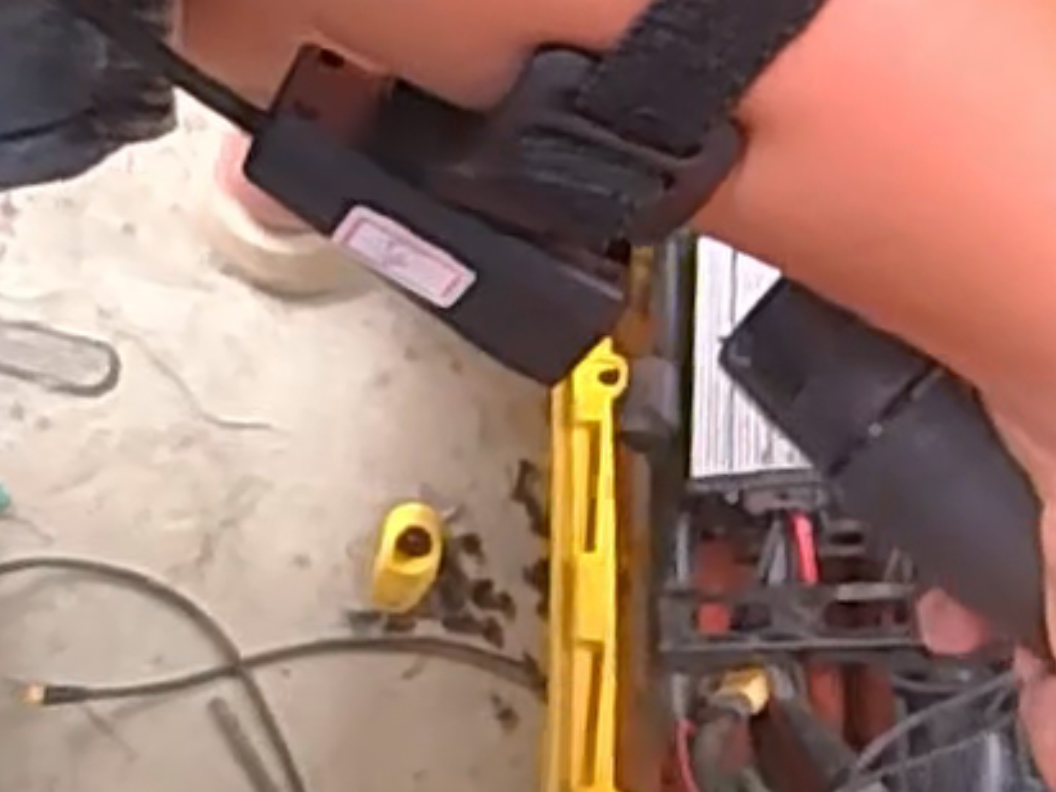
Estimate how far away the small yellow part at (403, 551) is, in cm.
73.7
